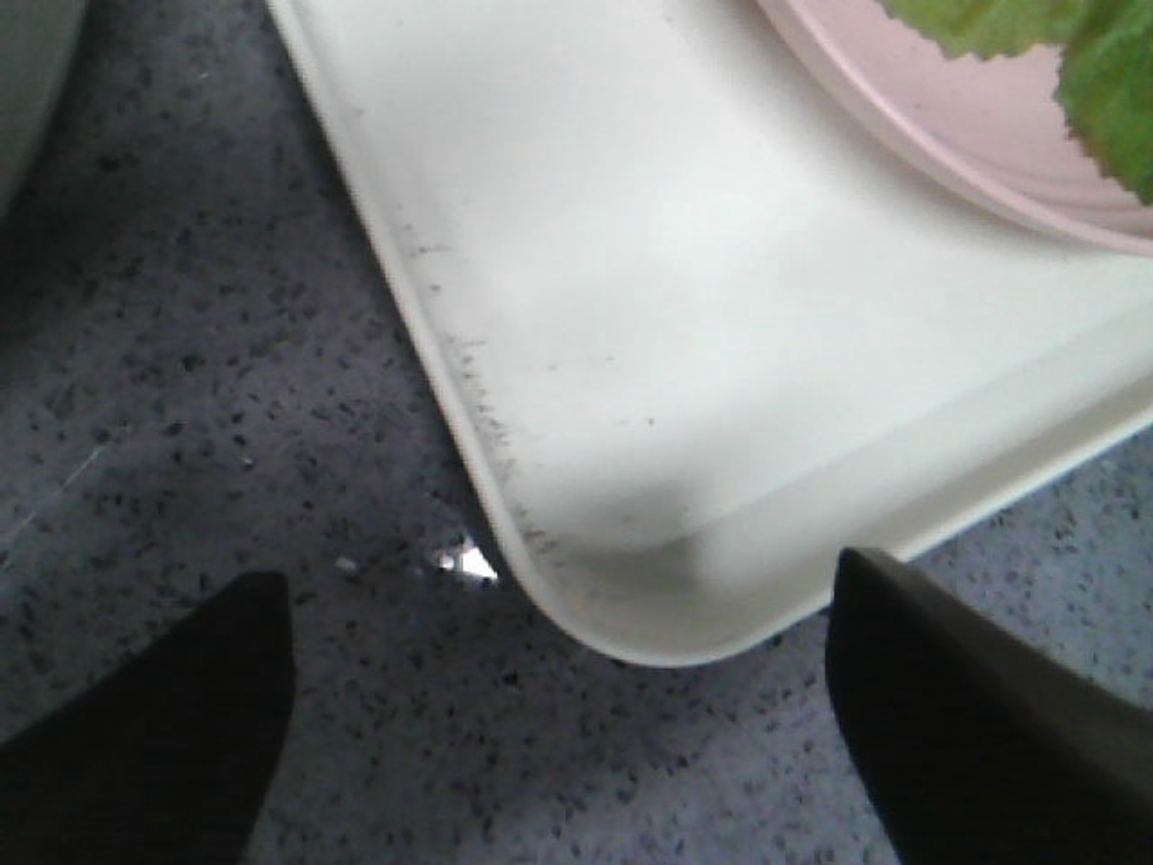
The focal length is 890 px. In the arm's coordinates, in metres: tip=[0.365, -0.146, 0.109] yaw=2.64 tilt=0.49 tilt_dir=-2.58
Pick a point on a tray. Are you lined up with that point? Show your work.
Tray: pixel (726, 352)
Where the gripper would land: (503, 578)
Offset right in the picture ≈ 0.044 m
Offset up in the picture ≈ 0.041 m
Picture right, in the arm's axes = (cos(yaw), sin(yaw)) = (cos(2.64), sin(2.64)) = (-0.877, 0.481)
Picture up, in the arm's axes = (-sin(yaw), cos(yaw)) = (-0.481, -0.877)
Move = offset right × picture right + offset up × picture up = 0.044 × (-0.877, 0.481) + 0.041 × (-0.481, -0.877) = (-0.058, -0.015) m
Target = tip + move = (0.365, -0.146) + (-0.058, -0.015) = (0.307, -0.161) m
Distance to move = √((-0.058)² + (-0.015)²) = 0.060 m
Lined up (within 0.02 m)? 0.060 ≥ 0.02, so no
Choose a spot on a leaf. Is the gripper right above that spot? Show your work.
Leaf: pixel (1107, 67)
Where the gripper would land: (503, 578)
Offset right in the picture ≈ 0.122 m
Offset up in the picture ≈ 0.101 m
Picture right, in the arm's axes = (cos(yaw), sin(yaw)) = (cos(2.64), sin(2.64)) = (-0.877, 0.481)
Picture up, in the arm's axes = (-sin(yaw), cos(yaw)) = (-0.481, -0.877)
Move = offset right × picture right + offset up × picture up = 0.122 × (-0.877, 0.481) + 0.101 × (-0.481, -0.877) = (-0.156, -0.030) m
Target = tip + move = (0.365, -0.146) + (-0.156, -0.030) = (0.209, -0.176) m
Distance to move = √((-0.156)² + (-0.030)²) = 0.159 m
Lined up (within 0.02 m)? 0.159 ≥ 0.02, so no
